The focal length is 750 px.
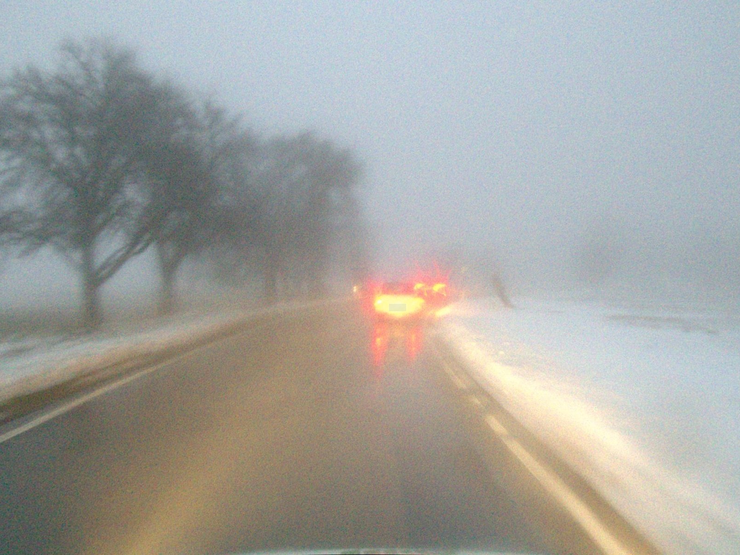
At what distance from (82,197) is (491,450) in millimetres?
19517

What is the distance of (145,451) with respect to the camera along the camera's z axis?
6.34 meters

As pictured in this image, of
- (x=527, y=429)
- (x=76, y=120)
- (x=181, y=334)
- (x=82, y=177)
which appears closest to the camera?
(x=527, y=429)

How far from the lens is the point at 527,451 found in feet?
22.2

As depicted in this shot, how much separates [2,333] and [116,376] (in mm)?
12516

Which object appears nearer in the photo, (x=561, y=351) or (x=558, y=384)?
(x=558, y=384)

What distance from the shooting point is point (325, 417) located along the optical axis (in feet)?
26.6

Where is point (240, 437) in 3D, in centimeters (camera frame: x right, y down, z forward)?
(-123, 145, 708)

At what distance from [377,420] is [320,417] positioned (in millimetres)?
621

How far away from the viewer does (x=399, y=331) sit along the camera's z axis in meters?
26.1

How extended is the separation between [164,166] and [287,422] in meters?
14.7

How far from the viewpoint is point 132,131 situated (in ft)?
66.8

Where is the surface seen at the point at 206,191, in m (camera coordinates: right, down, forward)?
(-4.72, -2.36, 21.54)

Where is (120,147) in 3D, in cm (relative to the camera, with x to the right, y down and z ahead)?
(-681, -338, 2030)

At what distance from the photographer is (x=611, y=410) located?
8327 mm

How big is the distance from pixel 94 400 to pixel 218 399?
1557mm

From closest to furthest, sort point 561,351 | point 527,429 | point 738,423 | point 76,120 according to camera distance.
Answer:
1. point 527,429
2. point 738,423
3. point 561,351
4. point 76,120

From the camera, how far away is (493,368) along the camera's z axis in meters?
12.9

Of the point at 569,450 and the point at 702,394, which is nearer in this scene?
the point at 569,450

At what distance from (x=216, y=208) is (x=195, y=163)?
2096 millimetres

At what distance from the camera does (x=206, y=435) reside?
7.04 m

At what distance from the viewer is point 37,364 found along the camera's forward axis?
11.8 metres

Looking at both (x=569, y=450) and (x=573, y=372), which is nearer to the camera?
(x=569, y=450)
